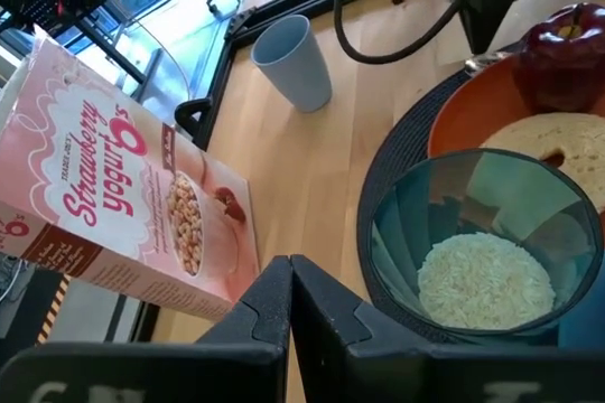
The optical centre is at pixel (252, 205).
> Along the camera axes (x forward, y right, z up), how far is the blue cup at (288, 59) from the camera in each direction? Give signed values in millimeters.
[409, 40, 164]
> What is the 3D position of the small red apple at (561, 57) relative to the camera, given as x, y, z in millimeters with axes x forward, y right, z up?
[260, 224, 107]
